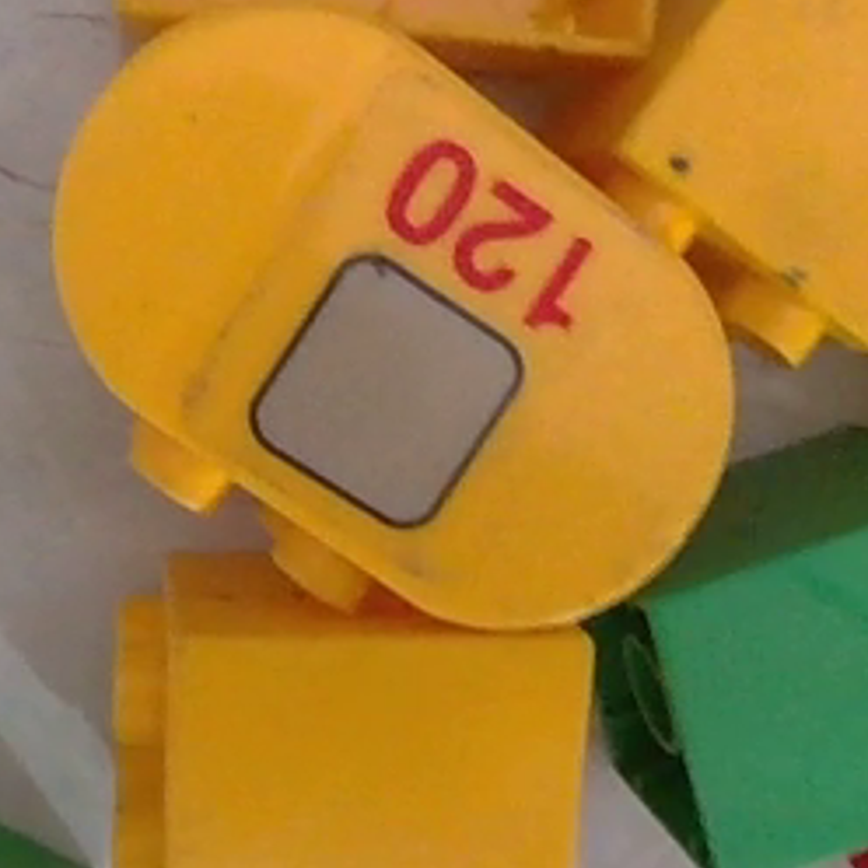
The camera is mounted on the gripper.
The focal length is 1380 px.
the rounded yellow lego at (365, 313) real-world length (inches) = 2.5
the rounded yellow lego at (365, 313) width across (inches) = 1.5
estimated depth of the green block at (848, 666) (inches) = 5.1
